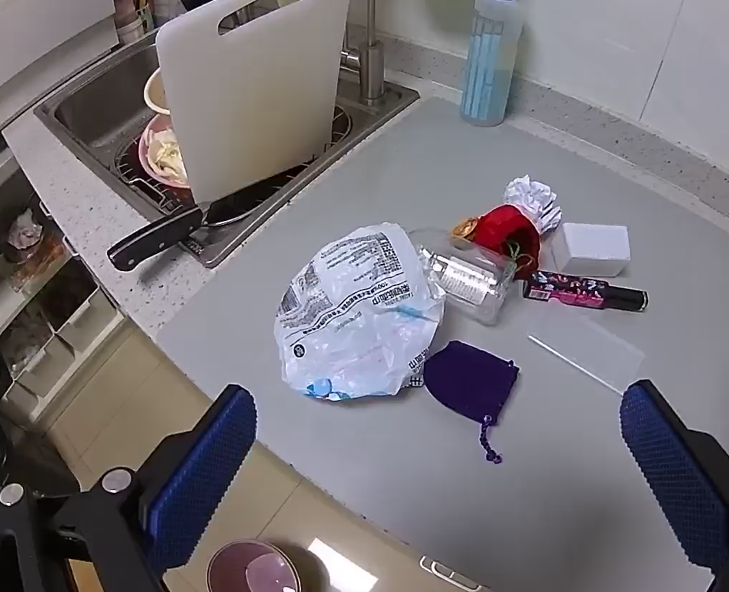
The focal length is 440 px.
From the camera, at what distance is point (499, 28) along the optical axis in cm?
43.2

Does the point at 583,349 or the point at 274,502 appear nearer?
the point at 583,349

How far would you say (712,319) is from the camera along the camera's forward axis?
0.361 metres

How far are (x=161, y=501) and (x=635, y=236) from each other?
51.5 centimetres

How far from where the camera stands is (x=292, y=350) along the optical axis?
0.341 metres

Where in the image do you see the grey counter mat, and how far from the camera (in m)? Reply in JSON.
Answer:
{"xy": [685, 246], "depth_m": 0.420}

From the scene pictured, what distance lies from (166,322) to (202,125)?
7.69 inches

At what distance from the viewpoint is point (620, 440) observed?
0.309 meters

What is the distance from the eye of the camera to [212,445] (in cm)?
9.1

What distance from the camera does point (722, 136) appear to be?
0.388 m

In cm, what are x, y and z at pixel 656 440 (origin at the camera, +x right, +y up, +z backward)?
(6.6, -3.5, -8.1)

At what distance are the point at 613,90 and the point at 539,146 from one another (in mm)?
132

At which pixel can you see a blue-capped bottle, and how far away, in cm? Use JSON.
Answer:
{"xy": [493, 53], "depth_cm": 46.1}

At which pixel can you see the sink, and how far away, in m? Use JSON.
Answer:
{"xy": [93, 110], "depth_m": 0.811}

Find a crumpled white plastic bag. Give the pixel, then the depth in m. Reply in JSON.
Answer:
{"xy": [357, 310], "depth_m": 0.339}

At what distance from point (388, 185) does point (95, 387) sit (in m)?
1.314

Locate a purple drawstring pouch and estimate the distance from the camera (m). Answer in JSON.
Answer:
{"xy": [471, 381], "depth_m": 0.333}

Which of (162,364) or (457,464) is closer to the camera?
(457,464)

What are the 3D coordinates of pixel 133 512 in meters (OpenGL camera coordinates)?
(-0.047, -0.042, -0.070)

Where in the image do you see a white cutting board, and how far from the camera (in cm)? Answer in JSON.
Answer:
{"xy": [257, 75], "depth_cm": 40.2}

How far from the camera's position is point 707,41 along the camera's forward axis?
32.4cm

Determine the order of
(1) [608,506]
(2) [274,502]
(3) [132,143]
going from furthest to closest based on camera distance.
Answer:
(2) [274,502] > (3) [132,143] > (1) [608,506]

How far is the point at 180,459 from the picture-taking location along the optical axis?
0.269 ft
